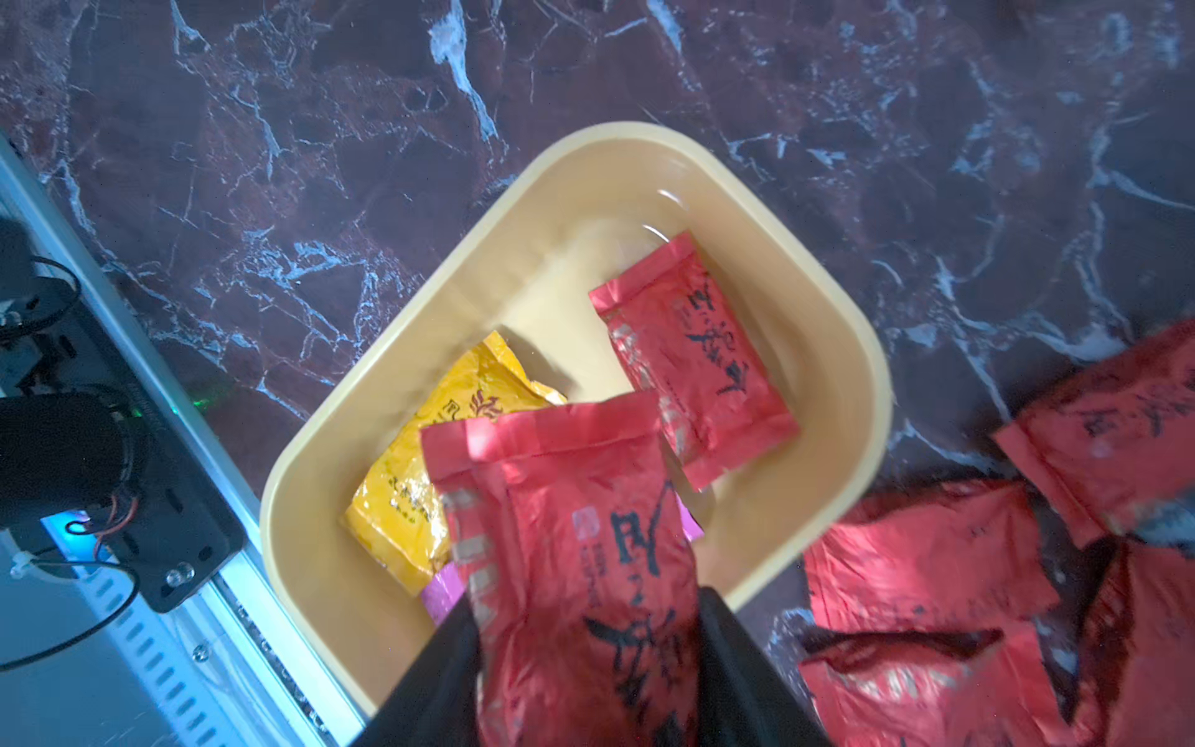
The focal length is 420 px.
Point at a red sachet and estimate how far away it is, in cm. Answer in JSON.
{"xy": [678, 338], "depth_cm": 18.5}
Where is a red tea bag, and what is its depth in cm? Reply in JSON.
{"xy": [927, 561], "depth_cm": 18.5}
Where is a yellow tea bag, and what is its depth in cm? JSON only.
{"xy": [396, 522], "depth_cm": 20.1}
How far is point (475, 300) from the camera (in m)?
0.192
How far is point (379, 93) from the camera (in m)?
0.233
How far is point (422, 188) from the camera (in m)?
0.233
